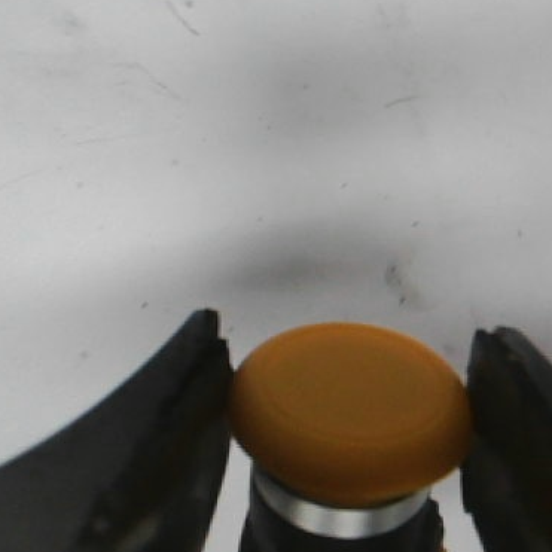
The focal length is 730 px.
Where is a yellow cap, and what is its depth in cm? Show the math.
Location: (348, 411)
Edge pixels: (229, 415), (469, 415)
Apparent span = 469 - 229 = 240 px
Actual span ≈ 3.6 cm
Depth = focal length × actual span / apparent span = 730 × 3.6 / 240 = 10.9 cm
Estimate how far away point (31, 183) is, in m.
0.198
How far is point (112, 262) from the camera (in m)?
0.202
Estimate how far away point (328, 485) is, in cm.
9.9
